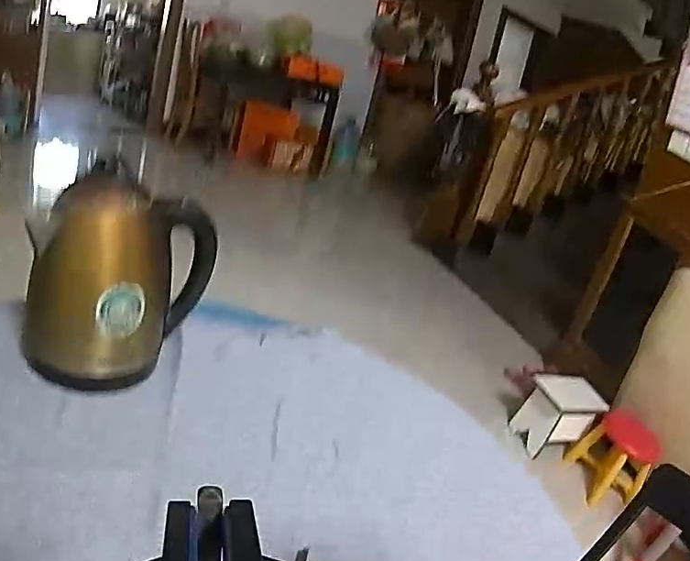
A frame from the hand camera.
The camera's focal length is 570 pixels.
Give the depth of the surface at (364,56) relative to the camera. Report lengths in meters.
Roughly 4.931 meters from the viewpoint.
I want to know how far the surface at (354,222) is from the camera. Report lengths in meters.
3.820 meters from the camera.
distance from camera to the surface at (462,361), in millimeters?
It's roughly 2451 millimeters from the lens.
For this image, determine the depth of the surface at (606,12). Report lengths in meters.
Somewhere near 4.567 meters.
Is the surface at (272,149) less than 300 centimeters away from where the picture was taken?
no
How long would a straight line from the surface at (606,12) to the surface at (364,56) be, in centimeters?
My estimate is 247.4 centimeters.
